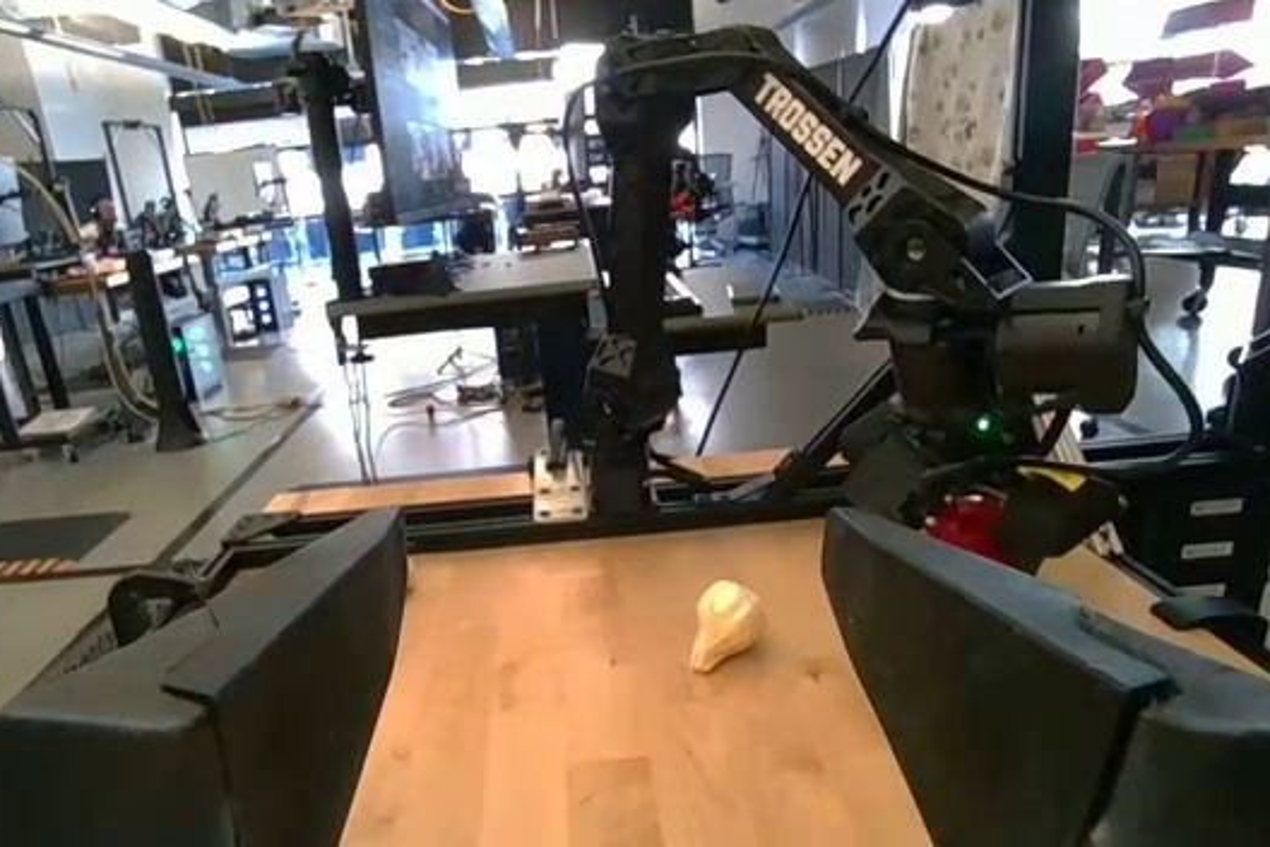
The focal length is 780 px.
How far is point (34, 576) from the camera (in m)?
2.677
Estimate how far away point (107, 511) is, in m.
3.175
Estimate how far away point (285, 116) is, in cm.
508.0
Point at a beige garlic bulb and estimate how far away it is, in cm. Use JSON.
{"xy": [730, 614], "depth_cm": 51.5}
